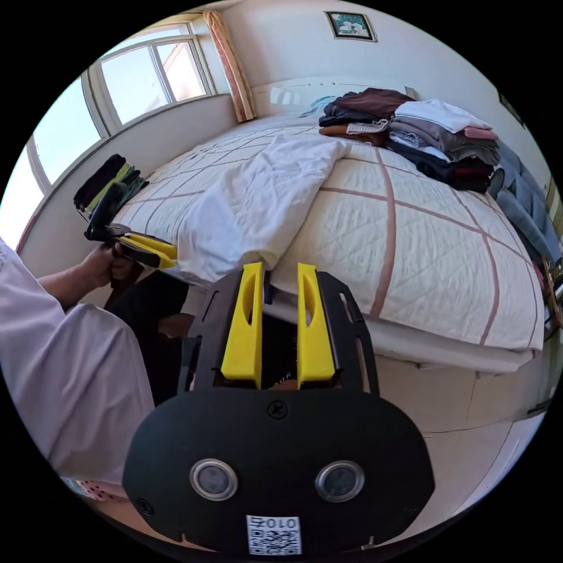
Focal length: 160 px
Can you tell how far the spot at pixel (213, 163) is from the camera?
a: 101.3 centimeters b: 25.4 centimeters c: 50.7 centimeters
-> c
Can you tell if the spot at pixel (371, 173) is closer to the camera than the spot at pixel (417, 233)?
a: No b: Yes
-> a
Depth of the spot at pixel (321, 414) from the viewer?
a: 2.3 centimeters b: 1.2 centimeters c: 4.3 centimeters d: 0.6 centimeters
-> c
Pick the farther one: the spot at pixel (402, 308) or the spot at pixel (236, 404).
a: the spot at pixel (236, 404) b: the spot at pixel (402, 308)
-> b
How far would I have to move to get from the spot at pixel (236, 404) to the spot at pixel (321, 414) in a straight line?
a: 2.8 centimeters b: 0.8 centimeters c: 1.5 centimeters
-> a
What's the z-distance of the spot at pixel (364, 257) from the camera?
a: 8.3 centimeters b: 29.8 centimeters c: 12.7 centimeters d: 19.4 centimeters
-> d
